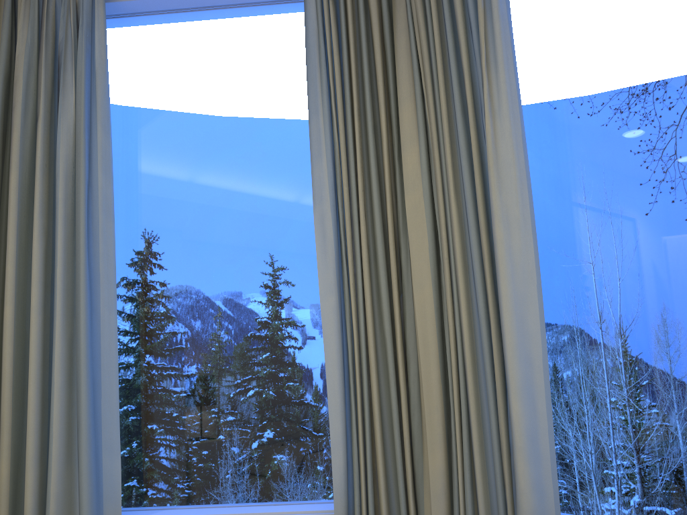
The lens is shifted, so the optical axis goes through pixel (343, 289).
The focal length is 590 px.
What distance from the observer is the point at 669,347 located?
115 cm

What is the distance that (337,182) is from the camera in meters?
1.58

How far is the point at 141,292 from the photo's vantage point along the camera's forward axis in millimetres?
1684

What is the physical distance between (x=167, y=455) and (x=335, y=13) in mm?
1294

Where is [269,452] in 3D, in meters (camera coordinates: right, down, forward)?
(-0.20, 0.44, 1.60)

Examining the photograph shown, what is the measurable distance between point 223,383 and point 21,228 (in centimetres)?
67

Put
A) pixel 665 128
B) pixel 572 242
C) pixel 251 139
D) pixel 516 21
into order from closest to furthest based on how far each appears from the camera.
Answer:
pixel 665 128
pixel 572 242
pixel 516 21
pixel 251 139

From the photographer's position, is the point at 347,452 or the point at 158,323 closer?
the point at 347,452

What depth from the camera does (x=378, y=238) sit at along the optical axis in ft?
5.05

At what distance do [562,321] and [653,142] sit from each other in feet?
1.36

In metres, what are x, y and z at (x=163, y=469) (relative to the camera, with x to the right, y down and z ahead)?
(-0.49, 0.49, 1.62)

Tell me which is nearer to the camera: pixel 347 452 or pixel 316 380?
pixel 347 452

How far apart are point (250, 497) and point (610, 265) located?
1070 mm

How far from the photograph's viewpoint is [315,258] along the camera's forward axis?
1.66m

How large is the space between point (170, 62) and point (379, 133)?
0.68 m

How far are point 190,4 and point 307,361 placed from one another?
112 cm

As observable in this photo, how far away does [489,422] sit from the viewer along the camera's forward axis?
1.35 meters

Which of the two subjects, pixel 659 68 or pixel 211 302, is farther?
pixel 211 302

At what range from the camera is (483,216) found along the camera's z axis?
1.36 m

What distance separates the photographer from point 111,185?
164 cm

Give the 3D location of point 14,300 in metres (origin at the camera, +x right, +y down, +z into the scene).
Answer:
(-0.85, 0.03, 1.54)

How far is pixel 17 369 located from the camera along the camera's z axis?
1.53m

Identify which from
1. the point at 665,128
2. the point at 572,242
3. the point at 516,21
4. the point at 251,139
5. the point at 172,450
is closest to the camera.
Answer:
the point at 665,128
